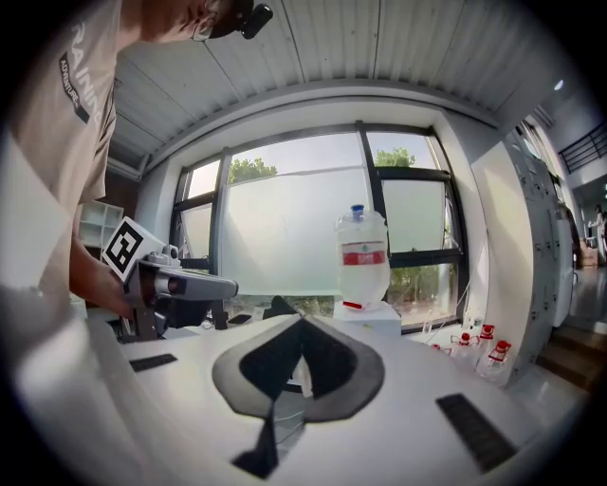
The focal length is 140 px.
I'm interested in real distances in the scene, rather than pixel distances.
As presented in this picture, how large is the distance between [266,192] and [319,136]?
35.07 inches

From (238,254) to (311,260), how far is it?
2.597 feet

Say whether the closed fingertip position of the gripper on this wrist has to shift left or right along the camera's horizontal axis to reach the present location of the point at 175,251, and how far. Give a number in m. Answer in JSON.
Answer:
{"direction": "left", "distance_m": 0.205}

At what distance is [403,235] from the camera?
116.2cm

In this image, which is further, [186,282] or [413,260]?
[413,260]

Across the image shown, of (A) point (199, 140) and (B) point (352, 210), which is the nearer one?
(B) point (352, 210)

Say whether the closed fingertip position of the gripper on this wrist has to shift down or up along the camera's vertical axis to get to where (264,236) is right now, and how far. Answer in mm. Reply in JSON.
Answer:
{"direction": "up", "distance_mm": 126}

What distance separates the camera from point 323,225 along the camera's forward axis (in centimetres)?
130.1

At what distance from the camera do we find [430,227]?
1119 mm

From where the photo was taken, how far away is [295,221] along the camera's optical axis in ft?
4.45

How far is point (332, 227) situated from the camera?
1.29 meters

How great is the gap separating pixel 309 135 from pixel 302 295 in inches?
68.35

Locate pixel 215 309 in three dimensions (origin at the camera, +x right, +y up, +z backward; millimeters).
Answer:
(-995, -733, -1359)

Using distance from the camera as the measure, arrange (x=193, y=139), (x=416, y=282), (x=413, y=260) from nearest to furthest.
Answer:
(x=413, y=260), (x=416, y=282), (x=193, y=139)

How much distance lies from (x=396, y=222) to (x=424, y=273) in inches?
24.47

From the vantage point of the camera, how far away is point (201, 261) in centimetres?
146.2

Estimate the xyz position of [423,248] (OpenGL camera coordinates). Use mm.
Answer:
(1112, -39, -1122)

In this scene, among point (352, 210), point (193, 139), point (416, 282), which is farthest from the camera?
point (193, 139)

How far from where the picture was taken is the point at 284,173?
1435 millimetres

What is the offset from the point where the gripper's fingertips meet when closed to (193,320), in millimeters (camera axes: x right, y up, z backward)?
(-162, -62, -61)

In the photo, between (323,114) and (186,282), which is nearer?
(186,282)

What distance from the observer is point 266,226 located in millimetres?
1415

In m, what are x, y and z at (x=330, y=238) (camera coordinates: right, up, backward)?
(0.230, 0.048, -1.282)

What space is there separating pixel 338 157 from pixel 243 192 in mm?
1112

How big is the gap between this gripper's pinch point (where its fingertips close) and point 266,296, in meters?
1.44

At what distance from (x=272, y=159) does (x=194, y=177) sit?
136.5cm

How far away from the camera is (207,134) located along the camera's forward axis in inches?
52.59
